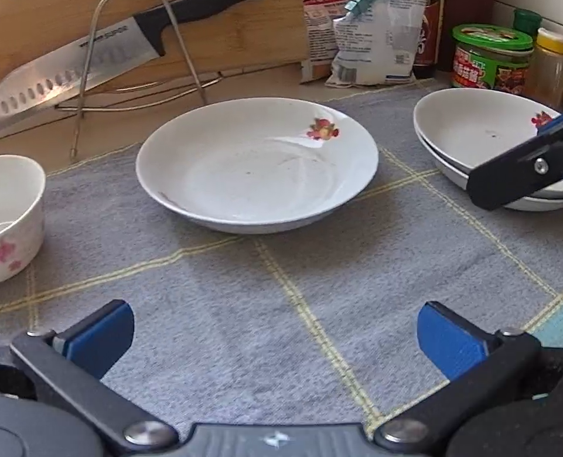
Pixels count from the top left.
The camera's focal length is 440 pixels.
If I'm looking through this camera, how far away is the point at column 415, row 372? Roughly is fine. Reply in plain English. Relative to the camera, the point at column 415, row 372 sits at a depth of 208 millimeters.
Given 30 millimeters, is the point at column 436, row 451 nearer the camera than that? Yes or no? No
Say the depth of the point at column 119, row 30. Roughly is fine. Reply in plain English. Seen from the camera, the point at column 119, row 30 lies at a depth of 342 millimeters.
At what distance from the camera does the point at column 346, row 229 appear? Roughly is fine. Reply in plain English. The distance between the camera and the point at column 346, row 229 comes out to 294 millimeters.
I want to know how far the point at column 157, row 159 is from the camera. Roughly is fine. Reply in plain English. The point at column 157, row 159 has a depth from the camera of 319 millimeters.
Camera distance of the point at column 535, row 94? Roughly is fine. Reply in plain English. Measured from the camera, the point at column 535, row 94 is 457 millimeters away.
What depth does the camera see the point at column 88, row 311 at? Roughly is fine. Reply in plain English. The point at column 88, row 311 has a depth from the camera of 237 millimeters.
